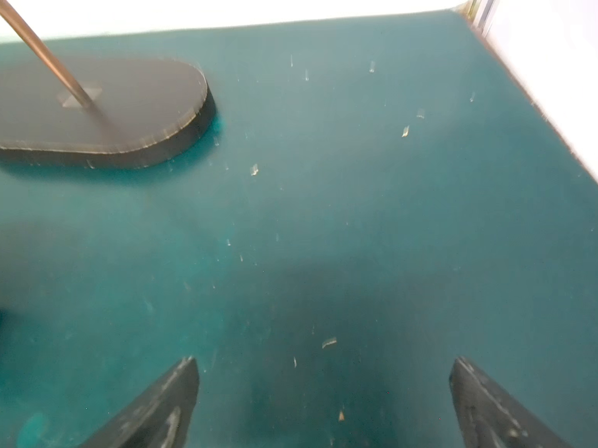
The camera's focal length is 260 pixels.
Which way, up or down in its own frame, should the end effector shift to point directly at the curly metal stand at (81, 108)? up
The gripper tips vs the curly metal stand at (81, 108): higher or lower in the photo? lower
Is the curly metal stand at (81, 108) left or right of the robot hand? left
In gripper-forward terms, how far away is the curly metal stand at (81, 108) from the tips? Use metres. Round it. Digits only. 0.19
